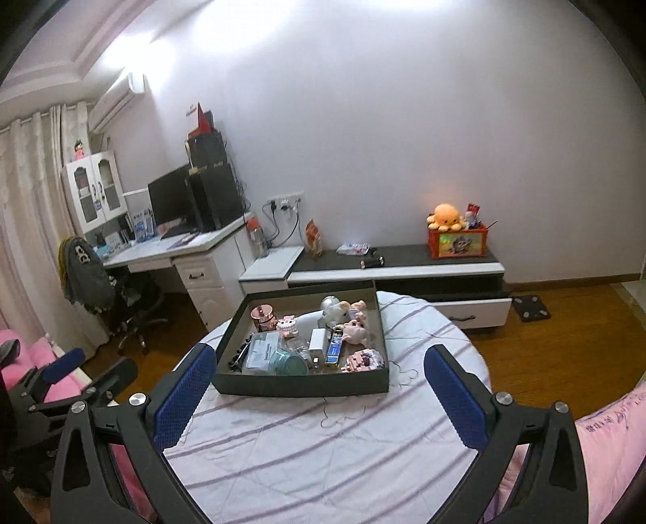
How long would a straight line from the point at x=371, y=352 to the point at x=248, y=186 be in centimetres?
146.3 cm.
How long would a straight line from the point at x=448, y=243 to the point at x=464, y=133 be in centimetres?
66.0 cm.
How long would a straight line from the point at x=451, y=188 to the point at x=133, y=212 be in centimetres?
267.1 cm.
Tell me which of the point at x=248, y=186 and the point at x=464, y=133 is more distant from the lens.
The point at x=248, y=186.
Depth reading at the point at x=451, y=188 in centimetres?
123.3 cm.
